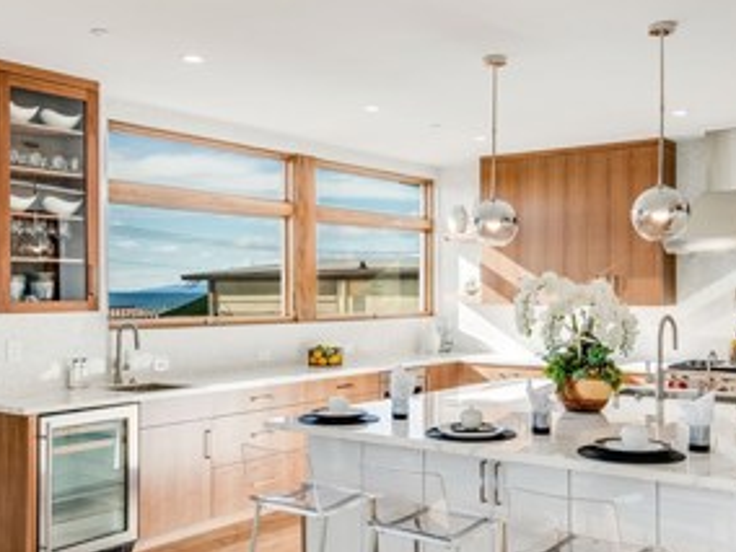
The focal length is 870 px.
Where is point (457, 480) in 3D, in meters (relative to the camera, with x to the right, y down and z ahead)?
(0.36, 0.82, 3.45)

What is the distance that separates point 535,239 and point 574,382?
12.0 feet

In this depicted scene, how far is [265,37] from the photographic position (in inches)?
164

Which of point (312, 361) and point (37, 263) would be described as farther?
point (312, 361)

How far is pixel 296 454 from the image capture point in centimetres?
593

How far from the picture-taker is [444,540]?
114 inches

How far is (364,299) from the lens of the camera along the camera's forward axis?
7.60m

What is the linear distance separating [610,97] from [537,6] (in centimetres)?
179

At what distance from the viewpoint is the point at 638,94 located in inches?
205

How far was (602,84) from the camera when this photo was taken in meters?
4.94

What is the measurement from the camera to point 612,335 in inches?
148

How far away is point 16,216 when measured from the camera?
4.74 m

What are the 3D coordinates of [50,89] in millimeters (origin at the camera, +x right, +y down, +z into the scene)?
(-1702, -996, 4832)

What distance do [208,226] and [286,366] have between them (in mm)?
1183

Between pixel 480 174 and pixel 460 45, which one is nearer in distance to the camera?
pixel 460 45

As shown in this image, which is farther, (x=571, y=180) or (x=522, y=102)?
(x=571, y=180)

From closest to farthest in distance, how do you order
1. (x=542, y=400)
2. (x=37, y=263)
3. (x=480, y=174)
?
1. (x=542, y=400)
2. (x=37, y=263)
3. (x=480, y=174)

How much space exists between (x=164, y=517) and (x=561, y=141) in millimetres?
4062

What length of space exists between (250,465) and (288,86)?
2.35m

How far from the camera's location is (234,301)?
634 cm

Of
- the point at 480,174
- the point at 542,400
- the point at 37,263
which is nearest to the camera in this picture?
the point at 542,400

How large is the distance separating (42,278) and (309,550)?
2141mm

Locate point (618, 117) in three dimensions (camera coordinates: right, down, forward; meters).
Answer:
(1.69, -1.06, 5.90)
